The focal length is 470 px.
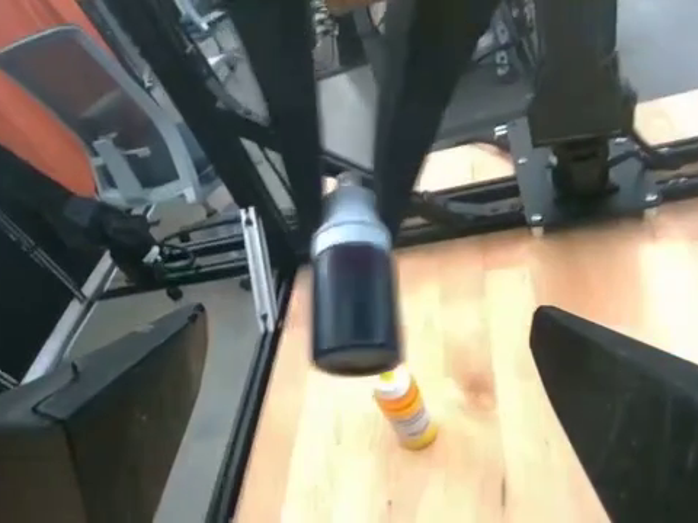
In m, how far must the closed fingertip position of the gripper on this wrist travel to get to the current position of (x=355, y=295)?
0.02

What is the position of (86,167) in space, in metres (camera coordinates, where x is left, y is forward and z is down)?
(0.841, 1.453, -0.300)

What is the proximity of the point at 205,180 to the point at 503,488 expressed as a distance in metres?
1.27

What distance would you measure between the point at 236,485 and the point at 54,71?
48.83 inches

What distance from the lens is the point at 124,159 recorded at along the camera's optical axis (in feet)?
4.56

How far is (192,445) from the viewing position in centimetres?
48.9

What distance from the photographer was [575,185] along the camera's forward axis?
504 millimetres

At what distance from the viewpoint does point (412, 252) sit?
0.57 meters

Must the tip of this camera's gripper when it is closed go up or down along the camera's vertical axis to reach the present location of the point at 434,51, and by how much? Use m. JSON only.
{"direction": "up", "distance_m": 0.058}

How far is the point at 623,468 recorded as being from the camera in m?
0.08

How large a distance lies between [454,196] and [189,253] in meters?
0.38

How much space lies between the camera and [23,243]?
183.4cm

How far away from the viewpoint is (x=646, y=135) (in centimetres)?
55.4

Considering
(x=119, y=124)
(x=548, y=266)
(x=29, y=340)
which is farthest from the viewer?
(x=29, y=340)

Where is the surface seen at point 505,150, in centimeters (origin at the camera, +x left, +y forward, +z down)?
(-20.2, 61.9, -14.4)

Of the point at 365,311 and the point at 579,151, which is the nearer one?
the point at 365,311

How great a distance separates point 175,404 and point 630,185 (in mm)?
531

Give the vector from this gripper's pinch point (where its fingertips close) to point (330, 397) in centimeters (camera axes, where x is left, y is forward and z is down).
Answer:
(2.4, 36.4, 11.9)

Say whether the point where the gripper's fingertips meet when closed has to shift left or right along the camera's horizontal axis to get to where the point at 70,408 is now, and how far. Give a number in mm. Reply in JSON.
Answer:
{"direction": "left", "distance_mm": 41}

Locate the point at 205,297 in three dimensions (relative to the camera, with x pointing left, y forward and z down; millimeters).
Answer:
(203, 656, 50)

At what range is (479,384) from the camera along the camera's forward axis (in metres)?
0.43

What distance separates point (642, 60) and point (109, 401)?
8.283 ft

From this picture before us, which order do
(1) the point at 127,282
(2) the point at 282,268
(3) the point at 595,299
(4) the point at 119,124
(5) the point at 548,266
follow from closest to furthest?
(3) the point at 595,299 < (5) the point at 548,266 < (2) the point at 282,268 < (1) the point at 127,282 < (4) the point at 119,124

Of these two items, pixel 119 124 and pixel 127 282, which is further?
pixel 119 124

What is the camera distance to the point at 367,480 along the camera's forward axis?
403 mm

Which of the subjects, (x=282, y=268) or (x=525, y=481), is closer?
(x=525, y=481)

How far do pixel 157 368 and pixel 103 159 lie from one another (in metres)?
1.53
